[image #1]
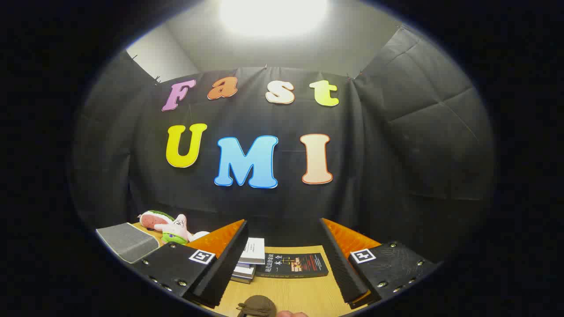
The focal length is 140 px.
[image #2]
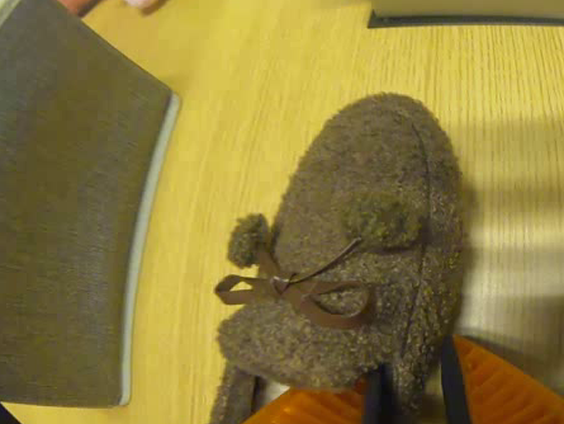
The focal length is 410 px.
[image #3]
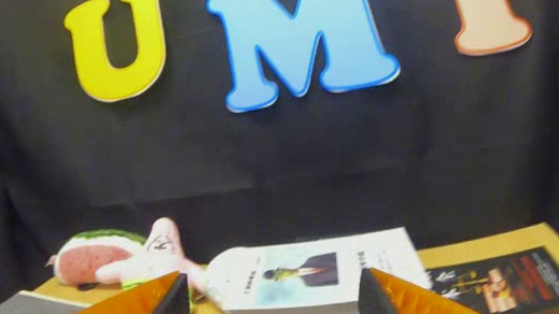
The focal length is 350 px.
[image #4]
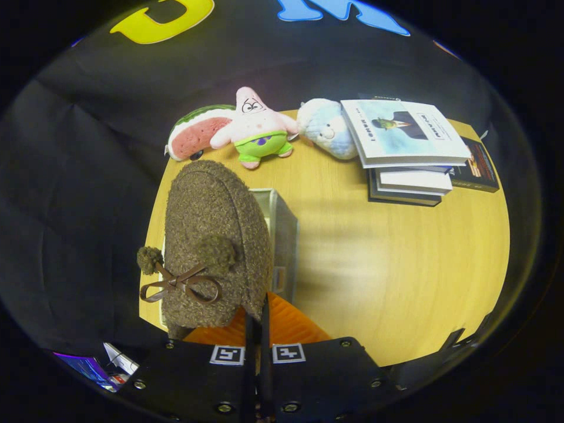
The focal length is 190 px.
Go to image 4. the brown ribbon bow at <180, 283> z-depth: 100mm
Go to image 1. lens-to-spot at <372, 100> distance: 727mm
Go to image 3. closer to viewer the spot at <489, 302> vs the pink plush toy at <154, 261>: the spot at <489, 302>
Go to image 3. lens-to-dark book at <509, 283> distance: 404mm
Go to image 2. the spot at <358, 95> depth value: 237mm
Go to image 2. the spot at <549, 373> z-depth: 144mm
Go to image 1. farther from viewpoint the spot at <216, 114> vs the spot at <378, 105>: the spot at <216, 114>
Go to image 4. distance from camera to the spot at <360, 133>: 285mm
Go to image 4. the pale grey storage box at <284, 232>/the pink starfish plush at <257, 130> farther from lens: the pink starfish plush
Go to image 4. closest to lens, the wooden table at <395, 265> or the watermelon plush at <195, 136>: the wooden table
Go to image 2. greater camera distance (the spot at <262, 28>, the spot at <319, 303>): the spot at <262, 28>
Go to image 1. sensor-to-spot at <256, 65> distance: 921mm
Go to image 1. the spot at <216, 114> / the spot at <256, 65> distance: 623mm
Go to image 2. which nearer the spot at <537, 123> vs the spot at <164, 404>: the spot at <537, 123>
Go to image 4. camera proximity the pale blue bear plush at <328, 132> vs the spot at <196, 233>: the spot at <196, 233>
